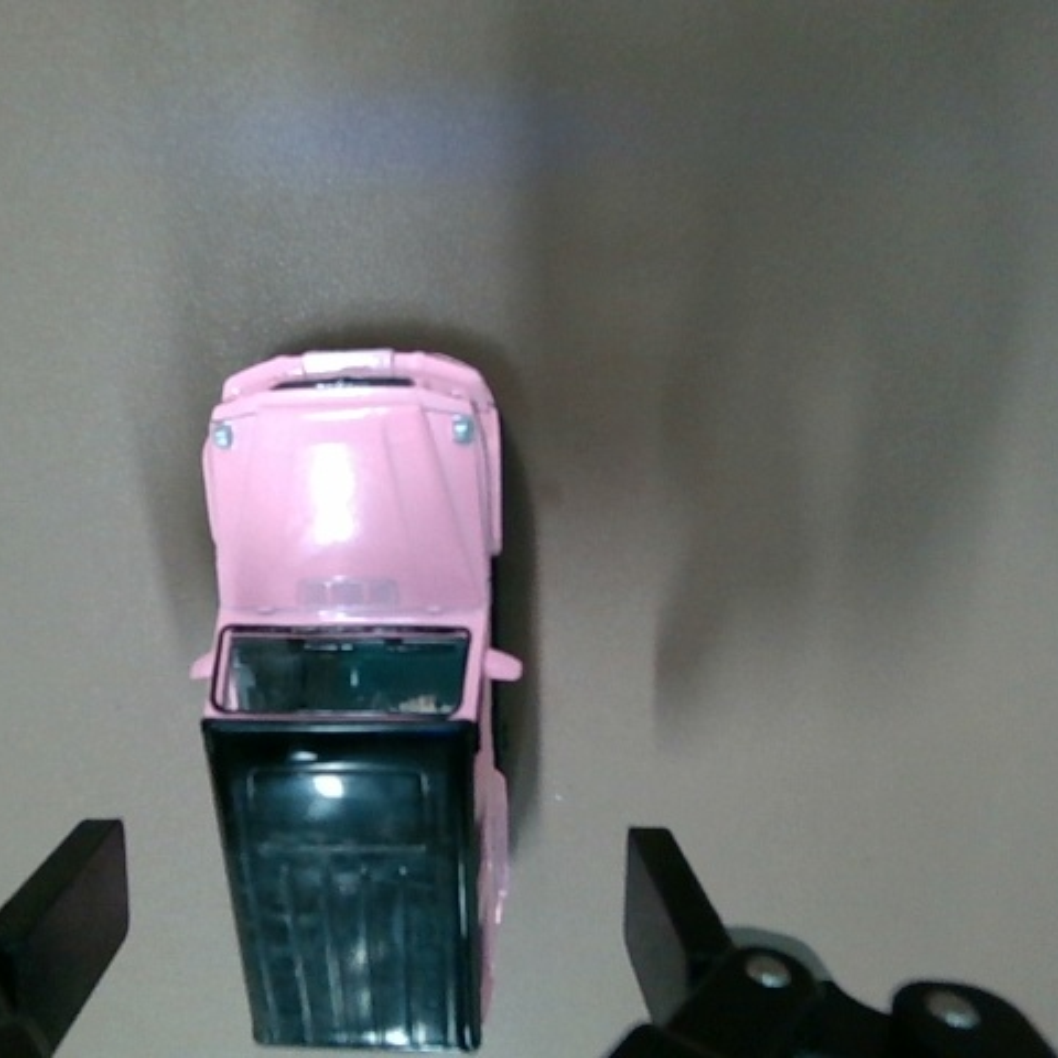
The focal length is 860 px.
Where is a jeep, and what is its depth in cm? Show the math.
Position in the image: (358, 552)
Endpoints: (207, 694), (489, 704)
Apparent size = sqrt((489 - 207)**2 + (704 - 694)**2) = 282 px
Real size ~ 4.7 cm
Distance from the camera = focal length * real size / apparent size = 860 * 4.7 / 282 = 14.3 cm
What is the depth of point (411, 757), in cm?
13.6
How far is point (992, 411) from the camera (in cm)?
15.2
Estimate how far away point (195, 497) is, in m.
0.172
